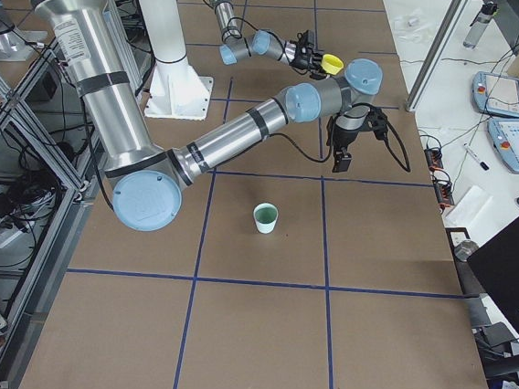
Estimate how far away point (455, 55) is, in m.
1.855
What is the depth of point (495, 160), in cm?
141.4
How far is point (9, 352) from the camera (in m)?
1.660
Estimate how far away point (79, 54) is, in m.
0.553
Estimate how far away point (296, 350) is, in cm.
91.0
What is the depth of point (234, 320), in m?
0.954
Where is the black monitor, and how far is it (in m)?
(513, 265), 0.826 m
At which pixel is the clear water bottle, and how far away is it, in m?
(490, 8), 1.740 m
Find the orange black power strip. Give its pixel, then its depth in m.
(440, 182), 1.306 m
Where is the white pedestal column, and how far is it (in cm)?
(175, 89), 136.9 cm
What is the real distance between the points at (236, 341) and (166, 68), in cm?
100.0
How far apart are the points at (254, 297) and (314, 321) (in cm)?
18.4
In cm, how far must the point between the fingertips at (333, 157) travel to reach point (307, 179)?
28.2
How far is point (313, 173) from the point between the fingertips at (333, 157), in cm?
29.7
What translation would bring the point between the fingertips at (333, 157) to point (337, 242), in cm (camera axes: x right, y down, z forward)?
4.4, 26.4, 13.2
